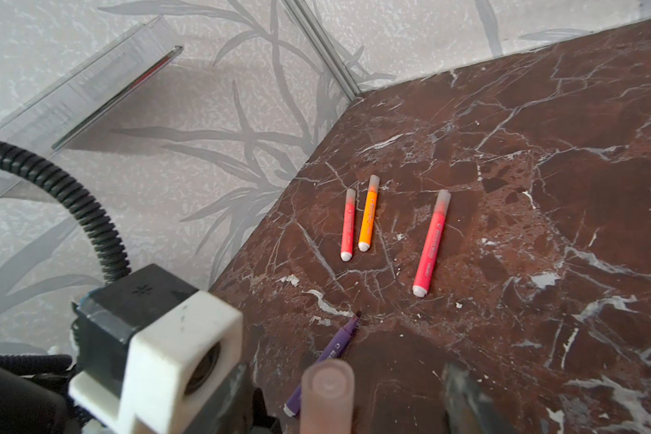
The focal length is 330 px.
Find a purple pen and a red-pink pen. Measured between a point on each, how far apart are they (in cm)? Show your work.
Purple pen: pixel (337, 346), depth ≈ 35.8 cm
Red-pink pen: pixel (430, 251), depth ≈ 36.4 cm
Gap in the image plane ≈ 14.1 cm
Depth gap = 36.4 − 35.8 = 0.6 cm
Distance = √(gap in the image plane² + depth gap²) = √(14.1² + 0.6²) = 14.1 cm
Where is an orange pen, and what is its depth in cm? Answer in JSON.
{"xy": [375, 180], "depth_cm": 52.2}
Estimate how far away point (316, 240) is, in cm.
53.3
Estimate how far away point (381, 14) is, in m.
0.683
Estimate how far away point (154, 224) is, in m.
0.637
